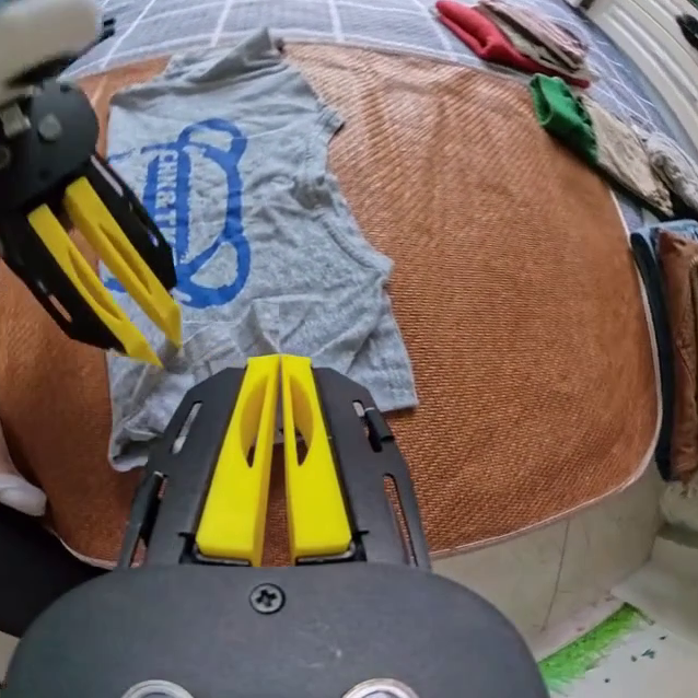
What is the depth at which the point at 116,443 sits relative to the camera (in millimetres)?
230

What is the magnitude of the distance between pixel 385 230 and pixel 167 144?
297 mm

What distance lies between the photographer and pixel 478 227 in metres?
0.363

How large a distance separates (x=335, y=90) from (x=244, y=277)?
0.328 m

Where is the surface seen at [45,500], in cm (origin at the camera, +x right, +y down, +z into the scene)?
(-33.2, 17.0, 20.3)

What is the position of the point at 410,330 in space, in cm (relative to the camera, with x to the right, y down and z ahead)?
(6.4, -1.9, 31.8)

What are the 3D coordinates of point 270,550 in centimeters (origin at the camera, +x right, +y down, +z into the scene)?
(-6.8, 19.3, 24.8)

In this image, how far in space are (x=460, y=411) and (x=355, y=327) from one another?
144mm

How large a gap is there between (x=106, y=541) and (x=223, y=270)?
324mm

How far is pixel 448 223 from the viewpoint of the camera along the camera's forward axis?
0.355 metres

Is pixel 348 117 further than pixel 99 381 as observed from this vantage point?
Yes

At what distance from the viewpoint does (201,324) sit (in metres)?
0.275

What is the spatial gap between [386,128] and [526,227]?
9.09 inches

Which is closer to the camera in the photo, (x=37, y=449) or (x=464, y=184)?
(x=37, y=449)

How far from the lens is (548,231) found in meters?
0.383

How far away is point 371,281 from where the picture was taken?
29.6 cm

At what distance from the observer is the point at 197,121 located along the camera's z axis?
0.310m

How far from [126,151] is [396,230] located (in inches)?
14.19

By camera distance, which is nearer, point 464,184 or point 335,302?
point 335,302

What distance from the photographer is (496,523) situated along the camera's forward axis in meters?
0.310

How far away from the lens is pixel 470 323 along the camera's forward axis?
33.8 centimetres
